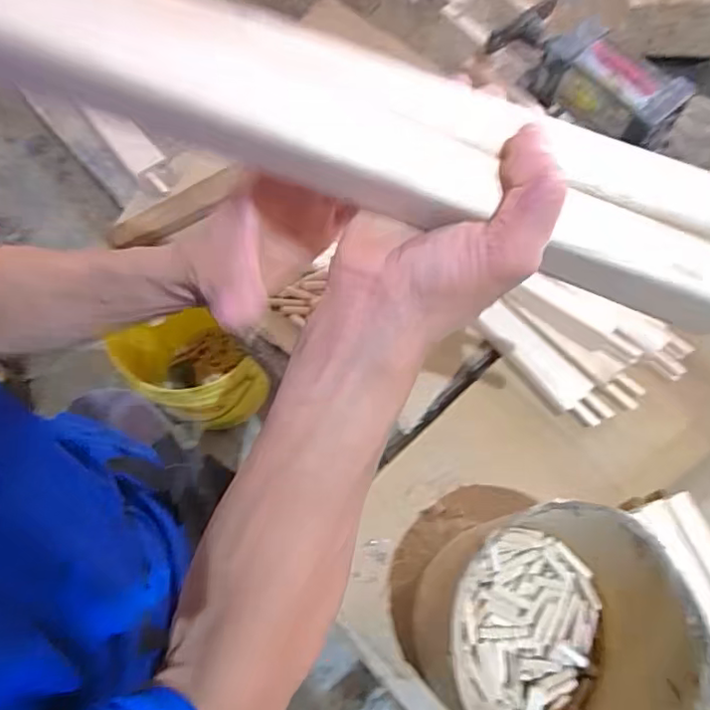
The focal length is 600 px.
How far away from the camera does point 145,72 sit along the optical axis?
0.25 m

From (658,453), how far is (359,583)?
1.250ft

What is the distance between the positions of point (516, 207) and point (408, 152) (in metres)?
0.05

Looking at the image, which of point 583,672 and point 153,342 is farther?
point 153,342

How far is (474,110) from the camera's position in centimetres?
27.1

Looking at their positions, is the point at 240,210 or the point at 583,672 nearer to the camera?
the point at 240,210

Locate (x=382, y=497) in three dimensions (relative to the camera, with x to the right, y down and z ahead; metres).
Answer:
(0.031, 0.161, 0.674)

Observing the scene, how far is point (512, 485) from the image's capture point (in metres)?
0.69

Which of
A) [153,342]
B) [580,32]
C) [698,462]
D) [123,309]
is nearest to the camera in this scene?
[123,309]

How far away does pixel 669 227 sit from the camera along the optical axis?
0.913 feet

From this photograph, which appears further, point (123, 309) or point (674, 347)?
point (674, 347)

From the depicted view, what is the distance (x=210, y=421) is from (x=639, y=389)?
0.91 meters

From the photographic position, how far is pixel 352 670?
1285 mm

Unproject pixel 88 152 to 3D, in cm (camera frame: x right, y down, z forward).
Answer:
(-36.2, -27.5, 85.0)

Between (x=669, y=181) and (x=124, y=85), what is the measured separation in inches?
9.54

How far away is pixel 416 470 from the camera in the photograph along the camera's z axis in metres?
0.69

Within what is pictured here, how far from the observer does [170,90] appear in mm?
253

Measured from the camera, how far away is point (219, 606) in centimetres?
31.0

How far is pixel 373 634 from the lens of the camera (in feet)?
1.99

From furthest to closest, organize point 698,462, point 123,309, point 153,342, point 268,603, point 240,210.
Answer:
1. point 153,342
2. point 698,462
3. point 123,309
4. point 240,210
5. point 268,603

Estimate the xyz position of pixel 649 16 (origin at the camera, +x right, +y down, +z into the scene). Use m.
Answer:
(0.834, -0.954, 1.696)

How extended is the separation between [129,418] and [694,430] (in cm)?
65.4

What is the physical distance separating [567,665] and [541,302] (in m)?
0.39
